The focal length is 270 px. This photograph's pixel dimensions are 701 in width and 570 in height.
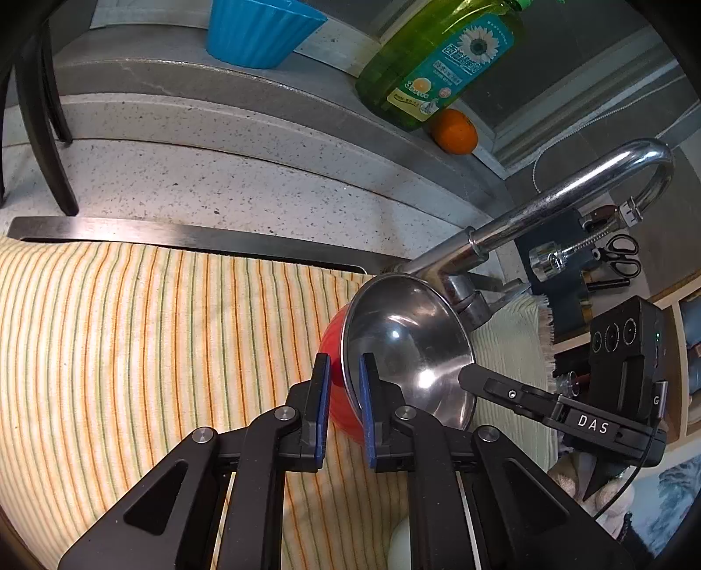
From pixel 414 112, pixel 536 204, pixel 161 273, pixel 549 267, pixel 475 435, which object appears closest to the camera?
pixel 475 435

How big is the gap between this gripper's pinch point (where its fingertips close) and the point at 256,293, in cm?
7.3

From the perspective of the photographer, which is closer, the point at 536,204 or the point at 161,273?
the point at 161,273

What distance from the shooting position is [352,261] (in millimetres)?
252

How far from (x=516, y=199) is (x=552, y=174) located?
0.107 metres

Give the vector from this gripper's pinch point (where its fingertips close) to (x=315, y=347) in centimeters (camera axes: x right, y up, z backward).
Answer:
(-1.9, -0.1, -3.9)

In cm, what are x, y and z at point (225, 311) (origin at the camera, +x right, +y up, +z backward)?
(-7.1, -1.2, -14.7)

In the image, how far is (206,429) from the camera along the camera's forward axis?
2.56 inches

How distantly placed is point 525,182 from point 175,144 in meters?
0.610

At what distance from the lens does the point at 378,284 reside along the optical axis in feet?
0.530

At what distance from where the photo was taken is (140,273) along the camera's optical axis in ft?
0.407

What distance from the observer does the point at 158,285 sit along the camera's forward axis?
12.8 cm

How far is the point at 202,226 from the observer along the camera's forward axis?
0.187 meters

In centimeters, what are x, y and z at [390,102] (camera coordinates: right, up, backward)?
(4.6, 19.5, -22.6)

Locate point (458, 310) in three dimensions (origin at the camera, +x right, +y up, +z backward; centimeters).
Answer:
(10.5, -1.8, -23.5)

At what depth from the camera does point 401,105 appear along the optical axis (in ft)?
0.753

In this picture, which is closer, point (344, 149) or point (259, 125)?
point (259, 125)

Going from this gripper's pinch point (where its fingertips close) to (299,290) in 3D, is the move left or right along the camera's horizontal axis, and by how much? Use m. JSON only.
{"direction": "left", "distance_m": 0.031}

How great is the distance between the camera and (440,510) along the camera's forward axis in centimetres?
4.1

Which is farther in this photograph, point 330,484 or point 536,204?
point 536,204

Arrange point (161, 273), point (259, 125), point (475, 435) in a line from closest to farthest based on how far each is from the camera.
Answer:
point (475, 435), point (161, 273), point (259, 125)

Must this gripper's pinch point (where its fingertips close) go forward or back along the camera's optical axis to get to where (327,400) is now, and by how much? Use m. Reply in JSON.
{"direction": "back", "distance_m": 0.040}

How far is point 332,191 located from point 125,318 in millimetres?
241

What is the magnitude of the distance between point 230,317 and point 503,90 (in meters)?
0.563

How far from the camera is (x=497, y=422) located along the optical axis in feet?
0.846

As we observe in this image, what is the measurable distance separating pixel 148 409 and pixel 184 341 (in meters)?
0.044

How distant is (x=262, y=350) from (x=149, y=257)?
0.092 meters
